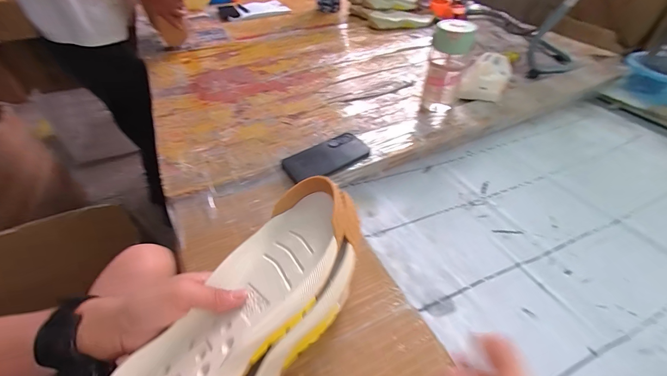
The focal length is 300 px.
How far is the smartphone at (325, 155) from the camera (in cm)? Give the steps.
Edges: (287, 175), (364, 143)
True size parallel to the image plane ≈ 16.1 cm
Size in pixels = √((364 - 287)² + (175 - 143)²) = 83 px
Distance = focal length · true size / size in pixels = 300 · 16.1 / 83 = 58.2 cm
